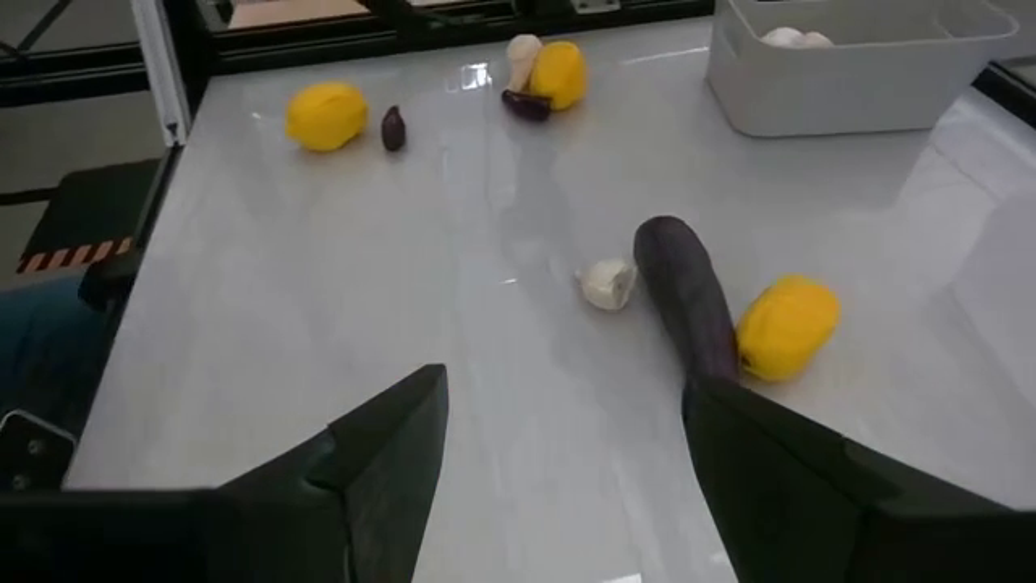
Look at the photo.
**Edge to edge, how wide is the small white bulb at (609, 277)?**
About 3.3 cm, judging by the image.

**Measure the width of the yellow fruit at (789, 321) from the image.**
That'd be about 3.9 cm.

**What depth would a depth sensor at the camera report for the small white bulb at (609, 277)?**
Around 31.5 cm.

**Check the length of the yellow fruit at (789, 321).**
6.3 cm or so.

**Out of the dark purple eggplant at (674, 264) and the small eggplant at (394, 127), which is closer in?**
Closer: the dark purple eggplant

